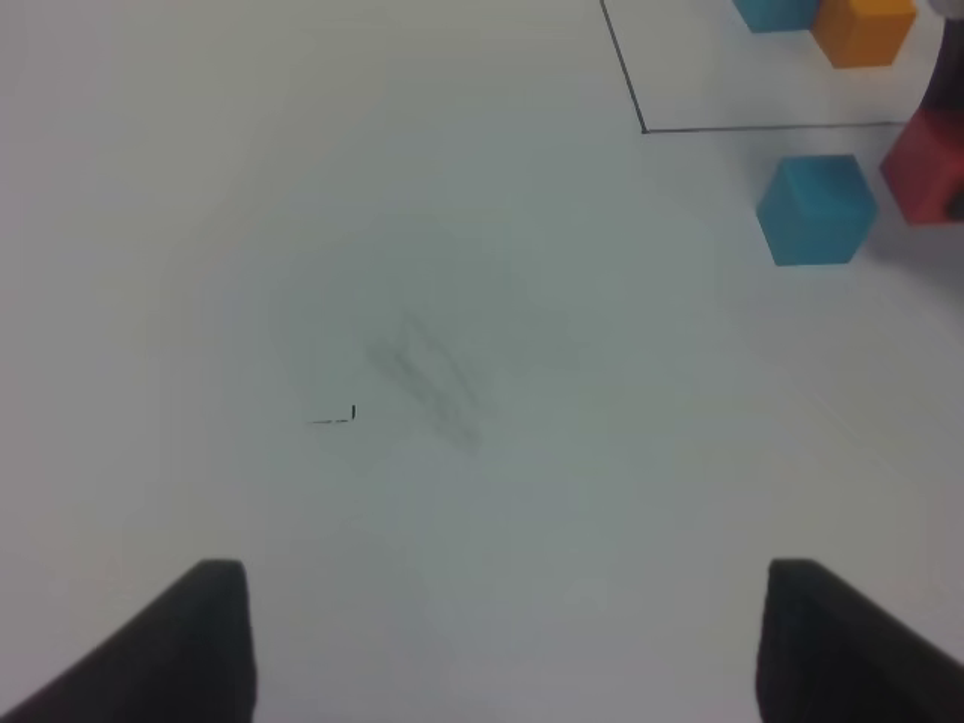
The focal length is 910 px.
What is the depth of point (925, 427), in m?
0.403
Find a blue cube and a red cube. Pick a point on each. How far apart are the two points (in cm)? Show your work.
Blue cube: at (817, 208), depth ≈ 43.4 cm
Red cube: at (928, 166), depth ≈ 40.2 cm
Difference in the image plane ≈ 3.9 cm
Depth difference = 43.4 - 40.2 = 3.2 cm
Total distance = √(difference in the image plane² + depth difference²) = √(3.9² + 3.2²) = 5.0 cm
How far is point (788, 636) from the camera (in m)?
0.108
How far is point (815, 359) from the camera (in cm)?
42.2
